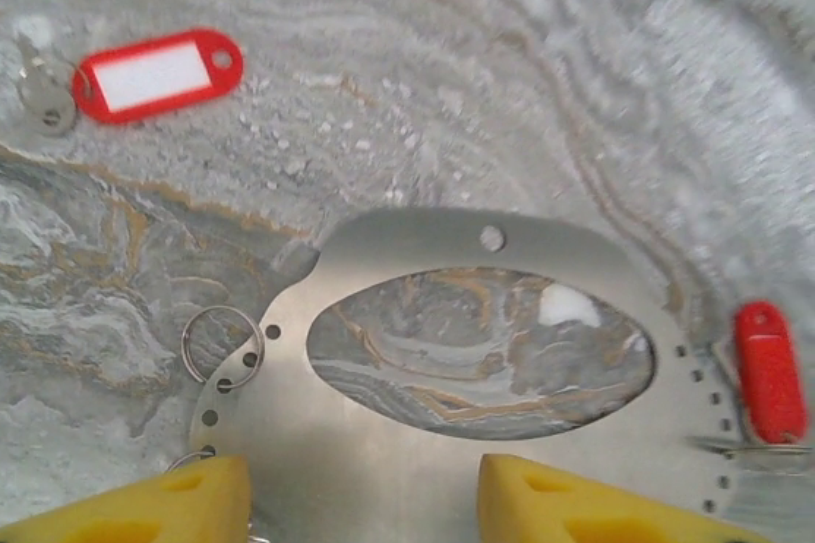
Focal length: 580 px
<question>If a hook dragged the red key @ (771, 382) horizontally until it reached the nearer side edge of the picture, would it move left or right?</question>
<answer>Right.</answer>
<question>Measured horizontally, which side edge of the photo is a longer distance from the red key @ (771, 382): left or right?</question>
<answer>Left.</answer>
